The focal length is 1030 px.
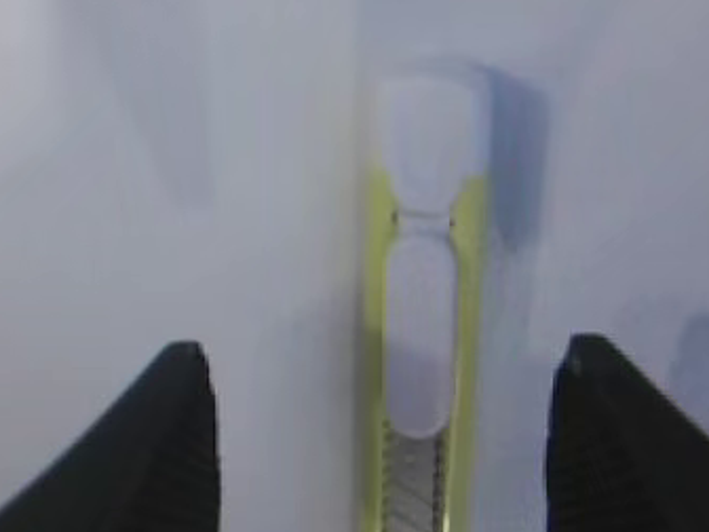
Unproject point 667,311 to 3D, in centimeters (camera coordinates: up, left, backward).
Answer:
(-0.6, -4.2, -13.9)

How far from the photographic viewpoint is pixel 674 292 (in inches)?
5.44

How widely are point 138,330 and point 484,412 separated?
51 mm

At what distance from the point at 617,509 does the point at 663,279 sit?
0.166 feet

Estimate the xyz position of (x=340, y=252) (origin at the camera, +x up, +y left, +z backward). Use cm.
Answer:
(0.2, 0.2, -14.3)

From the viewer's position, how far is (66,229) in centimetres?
14.8

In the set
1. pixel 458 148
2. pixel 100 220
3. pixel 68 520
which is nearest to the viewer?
pixel 68 520

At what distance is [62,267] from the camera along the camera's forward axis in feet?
0.494

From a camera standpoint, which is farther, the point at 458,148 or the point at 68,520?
the point at 458,148

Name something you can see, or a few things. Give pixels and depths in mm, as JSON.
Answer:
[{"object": "yellow knife", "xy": [418, 385], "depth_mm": 135}]

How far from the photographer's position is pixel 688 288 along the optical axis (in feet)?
0.452

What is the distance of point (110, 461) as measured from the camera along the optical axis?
93mm

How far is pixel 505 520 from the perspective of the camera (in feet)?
0.508

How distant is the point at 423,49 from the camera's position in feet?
0.430

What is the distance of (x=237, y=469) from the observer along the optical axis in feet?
0.521

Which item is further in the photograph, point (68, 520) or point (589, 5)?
point (589, 5)

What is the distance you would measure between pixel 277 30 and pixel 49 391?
0.065 metres
